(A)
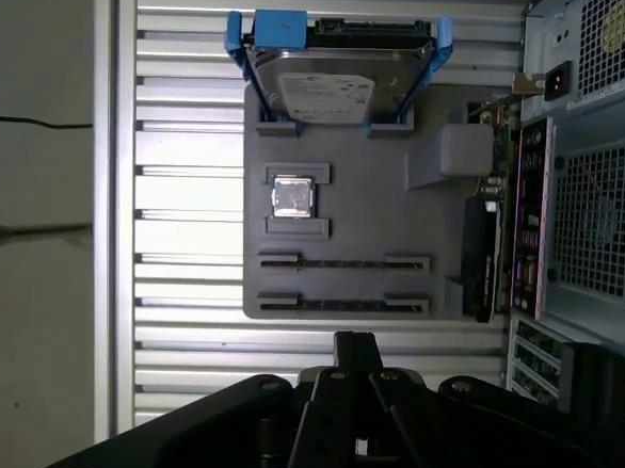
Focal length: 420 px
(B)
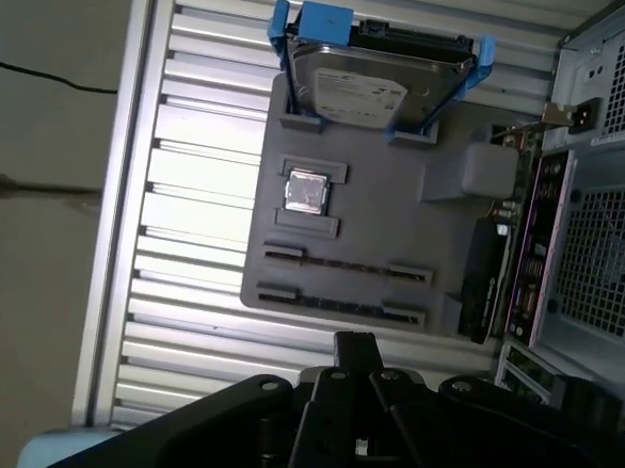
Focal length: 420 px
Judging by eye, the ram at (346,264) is fifteen inches from the camera.
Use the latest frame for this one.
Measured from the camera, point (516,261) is fifteen inches away.
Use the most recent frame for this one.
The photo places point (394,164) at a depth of fourteen inches.
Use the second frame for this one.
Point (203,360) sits fifteen inches from the camera.
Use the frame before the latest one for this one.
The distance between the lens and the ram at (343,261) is fifteen inches.
